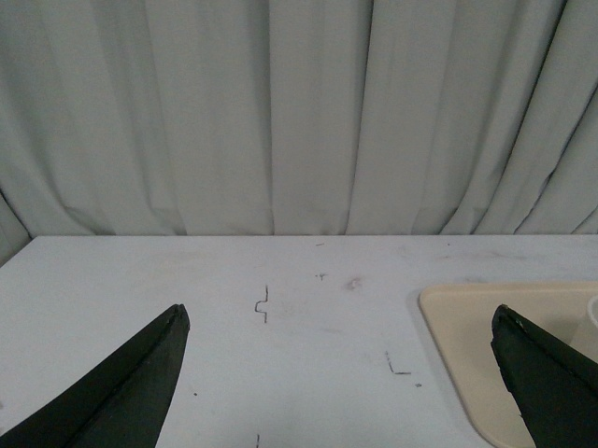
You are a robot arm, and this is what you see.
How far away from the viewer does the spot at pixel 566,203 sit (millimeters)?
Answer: Maybe 587 mm.
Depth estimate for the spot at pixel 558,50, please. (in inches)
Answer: Depth: 17.7 in.
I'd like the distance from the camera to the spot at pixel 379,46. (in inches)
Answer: 17.2 in or so.
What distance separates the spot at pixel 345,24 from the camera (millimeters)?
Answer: Roughly 427 mm.
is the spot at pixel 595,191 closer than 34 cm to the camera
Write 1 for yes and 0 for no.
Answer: 0
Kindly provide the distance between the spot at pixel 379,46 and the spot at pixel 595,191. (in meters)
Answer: Best guess: 0.420 m.
